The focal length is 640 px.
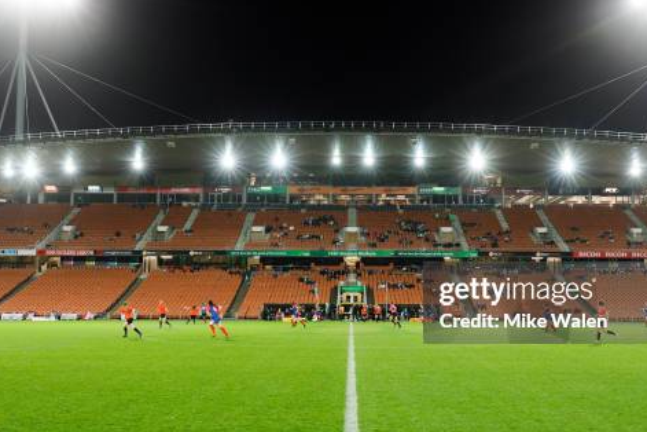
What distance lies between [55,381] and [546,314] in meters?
20.6

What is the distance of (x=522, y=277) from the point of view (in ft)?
155

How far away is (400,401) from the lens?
10.0 metres

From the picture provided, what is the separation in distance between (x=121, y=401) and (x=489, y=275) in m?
42.3

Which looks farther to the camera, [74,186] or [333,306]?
[74,186]

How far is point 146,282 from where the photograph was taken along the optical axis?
51564 millimetres

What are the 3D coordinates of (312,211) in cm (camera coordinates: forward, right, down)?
(5848, -98, -44)

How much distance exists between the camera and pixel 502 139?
1792 inches

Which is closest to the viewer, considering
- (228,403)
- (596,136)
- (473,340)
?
(228,403)

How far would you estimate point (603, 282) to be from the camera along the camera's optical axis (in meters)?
45.4

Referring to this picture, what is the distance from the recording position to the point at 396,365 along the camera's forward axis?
15492 mm

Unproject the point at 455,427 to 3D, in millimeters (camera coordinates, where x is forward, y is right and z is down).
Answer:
(7953, 1642, 2623)

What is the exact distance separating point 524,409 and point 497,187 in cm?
5130

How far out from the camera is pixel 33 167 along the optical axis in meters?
55.1

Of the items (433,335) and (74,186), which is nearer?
(433,335)

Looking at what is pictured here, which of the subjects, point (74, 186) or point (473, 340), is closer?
point (473, 340)

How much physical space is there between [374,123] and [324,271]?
564 inches

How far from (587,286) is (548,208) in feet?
48.9

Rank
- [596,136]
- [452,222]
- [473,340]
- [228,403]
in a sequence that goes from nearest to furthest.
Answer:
1. [228,403]
2. [473,340]
3. [596,136]
4. [452,222]

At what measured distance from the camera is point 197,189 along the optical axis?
5946 centimetres

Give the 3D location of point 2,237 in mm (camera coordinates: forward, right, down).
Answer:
(54348, -26662, 1759)

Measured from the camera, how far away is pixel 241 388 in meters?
11.4

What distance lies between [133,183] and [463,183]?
3064 cm
